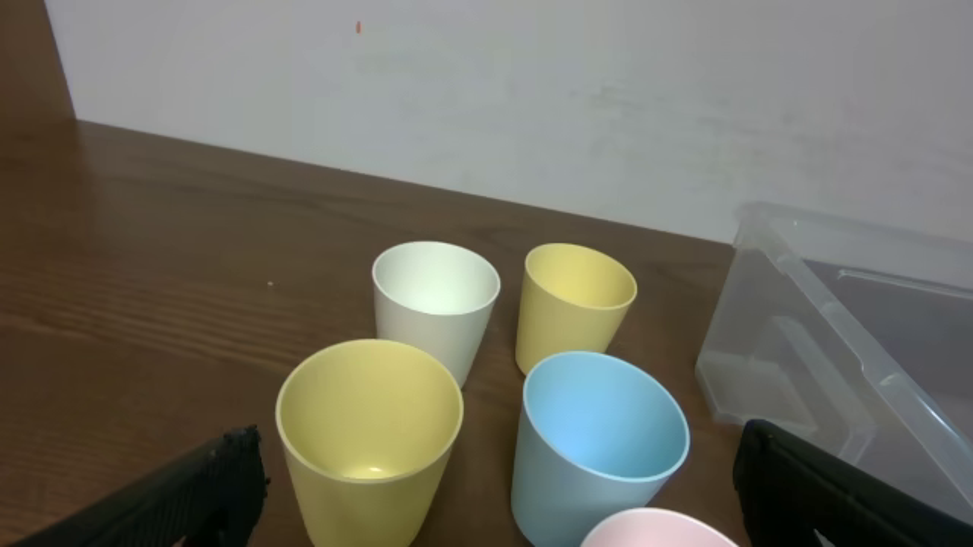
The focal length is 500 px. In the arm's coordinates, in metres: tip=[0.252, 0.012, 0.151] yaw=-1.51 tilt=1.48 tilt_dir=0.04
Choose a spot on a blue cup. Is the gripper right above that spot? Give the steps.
Blue cup: at (602, 433)
Going straight down, the gripper lands: below the image
Gap right in the image: about 0.090 m
Gap up in the image: about 0.122 m
Image right, in the arm's axes = (cos(yaw), sin(yaw)) = (cos(-1.51), sin(-1.51)) = (0.061, -0.998)
Image up, in the arm's axes = (-sin(yaw), cos(yaw)) = (0.998, 0.061)
Move = gap right * image right + gap up * image up = 0.090 * (0.061, -0.998) + 0.122 * (0.998, 0.061) = (0.127, -0.082) m
New position = tip + move = (0.252, 0.012) + (0.127, -0.082) = (0.379, -0.070) m
Length of the move = sqrt(0.127^2 + (-0.082)^2) = 0.151 m
Lined up (within 0.02 m)? 0.151 >= 0.02, so no
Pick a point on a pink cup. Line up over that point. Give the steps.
Pink cup: at (663, 521)
Going straight down, the gripper lands: below the image
Gap right in the image: about 0.094 m
Gap up in the image: about 0.055 m
Image right, in the arm's axes = (cos(yaw), sin(yaw)) = (cos(-1.51), sin(-1.51)) = (0.061, -0.998)
Image up, in the arm's axes = (-sin(yaw), cos(yaw)) = (0.998, 0.061)
Move = gap right * image right + gap up * image up = 0.094 * (0.061, -0.998) + 0.055 * (0.998, 0.061) = (0.061, -0.090) m
New position = tip + move = (0.252, 0.012) + (0.061, -0.090) = (0.313, -0.078) m
Length of the move = sqrt(0.061^2 + (-0.090)^2) = 0.109 m
Lined up before the move (within 0.02 m)? 0.109 >= 0.02, so no
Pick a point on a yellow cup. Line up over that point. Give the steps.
Yellow cup: at (579, 283)
Going straight down, the gripper lands: below the image
Gap right in the image: about 0.088 m
Gap up in the image: about 0.238 m
Image right, in the arm's axes = (cos(yaw), sin(yaw)) = (cos(-1.51), sin(-1.51)) = (0.061, -0.998)
Image up, in the arm's axes = (-sin(yaw), cos(yaw)) = (0.998, 0.061)
Move = gap right * image right + gap up * image up = 0.088 * (0.061, -0.998) + 0.238 * (0.998, 0.061) = (0.243, -0.073) m
New position = tip + move = (0.252, 0.012) + (0.243, -0.073) = (0.495, -0.061) m
Length of the move = sqrt(0.243^2 + (-0.073)^2) = 0.254 m
Lined up before the move (within 0.02 m)? 0.254 >= 0.02, so no
